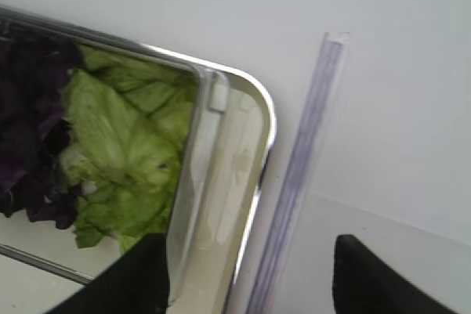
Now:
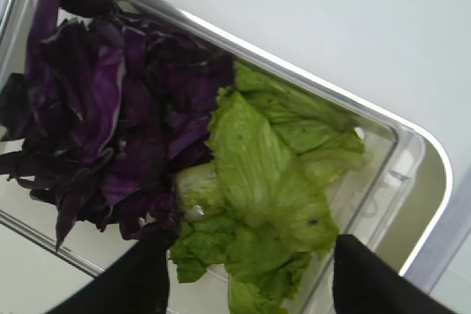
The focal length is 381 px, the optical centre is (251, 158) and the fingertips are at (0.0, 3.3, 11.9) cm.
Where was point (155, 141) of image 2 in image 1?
[25, 126]
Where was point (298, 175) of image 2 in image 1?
[145, 130]
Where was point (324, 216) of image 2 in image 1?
[170, 159]
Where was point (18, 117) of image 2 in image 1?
out of view
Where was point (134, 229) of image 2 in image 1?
[37, 211]
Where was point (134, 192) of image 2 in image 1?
[23, 175]
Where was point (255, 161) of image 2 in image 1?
[106, 124]
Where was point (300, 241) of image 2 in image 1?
[154, 184]
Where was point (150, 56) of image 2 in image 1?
[14, 56]
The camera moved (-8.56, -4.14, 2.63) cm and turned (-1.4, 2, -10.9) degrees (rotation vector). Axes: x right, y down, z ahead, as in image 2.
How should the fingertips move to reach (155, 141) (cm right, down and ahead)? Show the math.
Same point in image 1: (25, 126)
Lens distortion: small
Without the rotation = (25, 126) rotated by (1.4, -2, 10.9) degrees = (17, 71)
Disparity in x = 17 - 155 = -138 px
Pixels from centre = 17 - 251 = -234 px
Depth = (focal length * move right - pixels from centre * move ahead) / disparity = (381 * (-8.56) - (-234) * 2.63) / (-138) = (-3261.36 - (-615.42)) / (-138) = -2645.94 / (-138) = 19.2 cm
Right of the camera = (x - centre x) * depth / focal length = (155 - 251) * 19.2 / 381 = -4.8 cm
Down from the camera = (y - centre y) * depth / focal length = (141 - 158) * 19.2 / 381 = -0.9 cm
From the fingertips = (right, down, depth) - fingertips = (-4.8, -0.9, 19.2) - (0.0, 3.3, 11.9) = (-4.8, -4.2, 7.3) cm
Between the fingers? no
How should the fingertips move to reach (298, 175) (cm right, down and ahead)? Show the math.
Same point in image 1: (145, 130)
Lens distortion: small
Without the rotation = (145, 130) rotated by (1.4, -2, 10.9) degrees = (139, 99)
Disparity in x = 139 - 298 = -159 px
Pixels from centre = 139 - 251 = -112 px
Depth = (focal length * move right - pixels from centre * move ahead) / disparity = (381 * (-8.56) - (-112) * 2.63) / (-159) = (-3261.36 - (-294.56)) / (-159) = -2966.8 / (-159) = 18.7 cm
Right of the camera = (x - centre x) * depth / focal length = (298 - 251) * 18.7 / 381 = 2.3 cm
Down from the camera = (y - centre y) * depth / focal length = (175 - 158) * 18.7 / 381 = 0.8 cm
From the fingertips = (right, down, depth) - fingertips = (2.3, 0.8, 18.7) - (0.0, 3.3, 11.9) = (2.3, -2.5, 6.8) cm
Between the fingers? no
